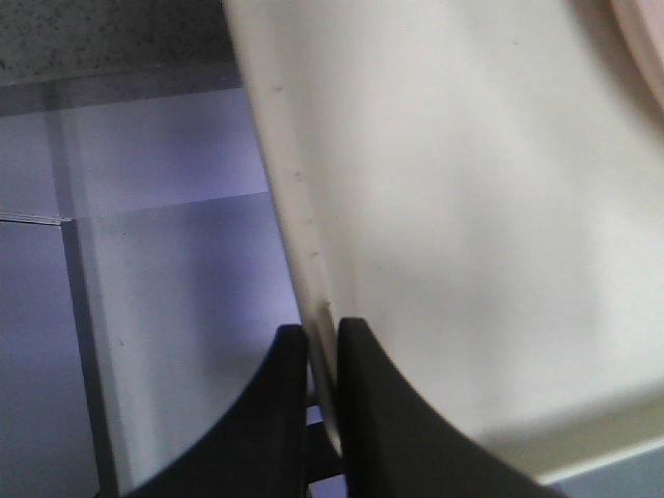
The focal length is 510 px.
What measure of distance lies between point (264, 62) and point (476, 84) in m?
0.060

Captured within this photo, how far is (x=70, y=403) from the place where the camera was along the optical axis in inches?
31.78

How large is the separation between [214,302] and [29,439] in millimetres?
377

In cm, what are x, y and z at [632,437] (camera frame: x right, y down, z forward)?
(7.5, 5.0, 12.4)

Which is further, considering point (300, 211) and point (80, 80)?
point (80, 80)

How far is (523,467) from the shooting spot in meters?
0.124

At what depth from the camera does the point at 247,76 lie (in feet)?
0.431

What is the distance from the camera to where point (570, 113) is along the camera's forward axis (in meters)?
0.150

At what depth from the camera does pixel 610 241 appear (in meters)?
0.151

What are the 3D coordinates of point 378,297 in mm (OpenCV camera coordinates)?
(14, 17, 124)

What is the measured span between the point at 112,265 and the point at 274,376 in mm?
940

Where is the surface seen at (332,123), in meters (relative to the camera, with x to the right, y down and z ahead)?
(0.003, -0.025, 0.123)

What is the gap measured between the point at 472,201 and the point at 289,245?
51 mm

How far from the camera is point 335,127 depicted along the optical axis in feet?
0.403

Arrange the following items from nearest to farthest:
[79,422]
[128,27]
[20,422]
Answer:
[128,27] → [20,422] → [79,422]

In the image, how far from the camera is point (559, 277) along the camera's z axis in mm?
139

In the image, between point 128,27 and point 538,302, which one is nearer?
point 538,302

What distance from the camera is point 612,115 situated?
15.1cm

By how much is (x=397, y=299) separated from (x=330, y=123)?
0.045 m

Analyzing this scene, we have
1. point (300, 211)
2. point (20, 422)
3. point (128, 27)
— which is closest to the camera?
point (300, 211)

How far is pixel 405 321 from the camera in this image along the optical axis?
125mm

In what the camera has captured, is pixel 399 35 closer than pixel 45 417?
Yes

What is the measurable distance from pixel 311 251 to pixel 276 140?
0.092 ft
